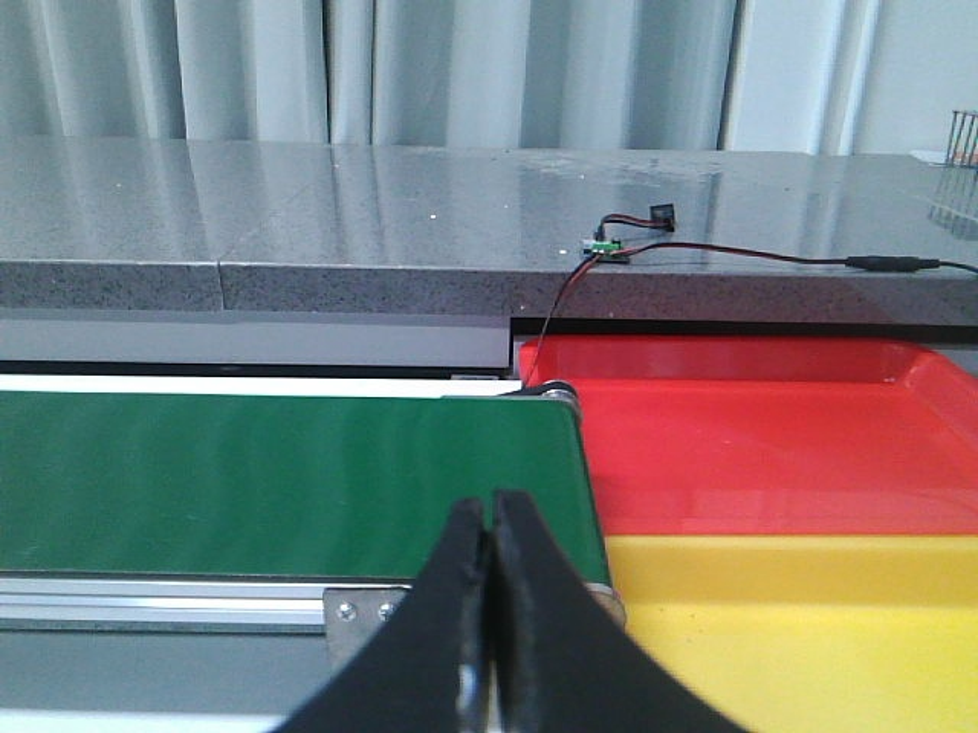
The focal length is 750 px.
Do you need to move left to be aligned with the red tray near (718,435)? Format: JSON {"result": false}
Going by the picture from the wrist, should the gripper shift up or shift down to point at the yellow tray near (836,634)? Format: JSON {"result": "down"}
fingertips to the yellow tray near (836,634), forward component along the approach axis only in meters? Round it. Format: JSON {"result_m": 0.19}
depth of the red tray near (718,435)
Report lengths in meters. Round it. Format: JSON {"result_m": 0.53}
